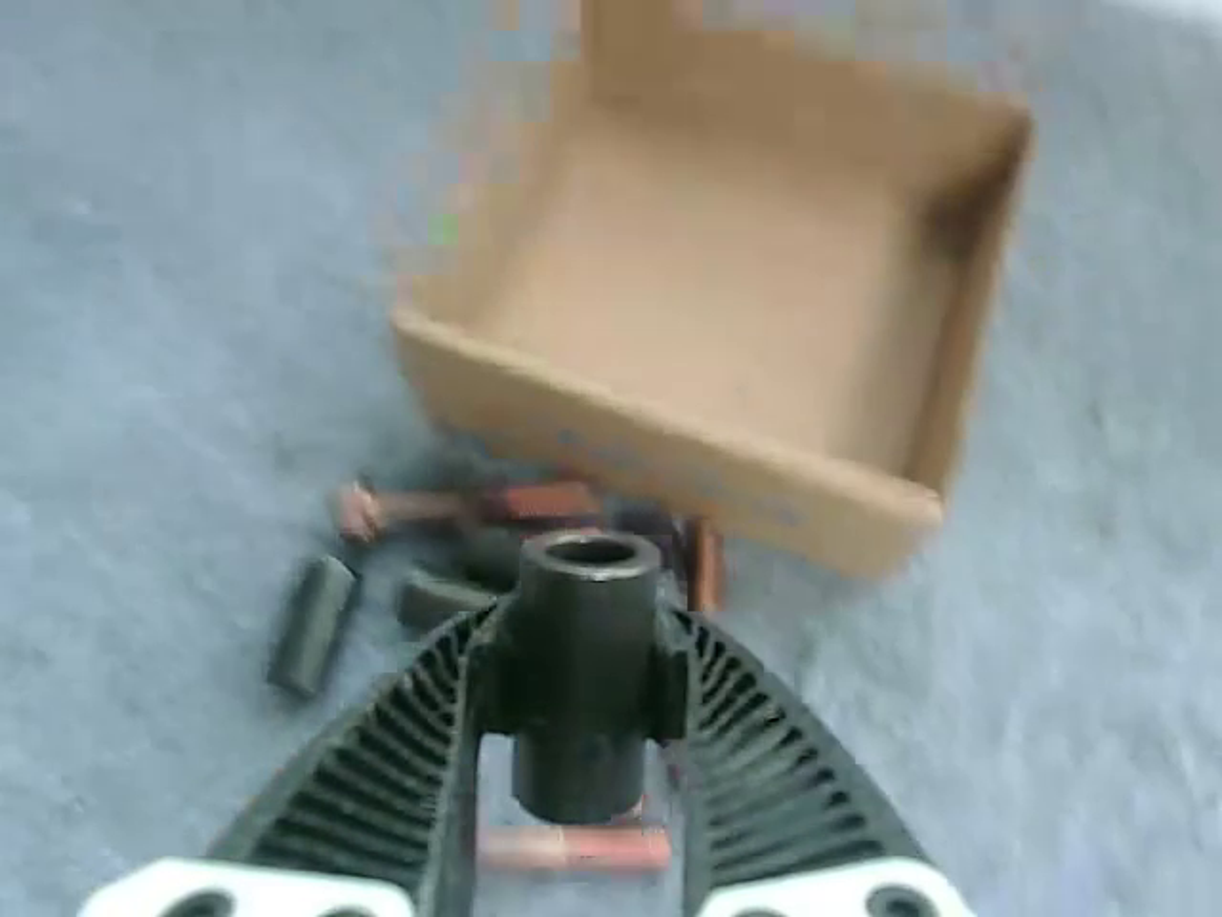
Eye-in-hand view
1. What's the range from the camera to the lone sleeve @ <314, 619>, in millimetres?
230 mm
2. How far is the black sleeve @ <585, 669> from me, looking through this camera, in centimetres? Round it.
11 cm
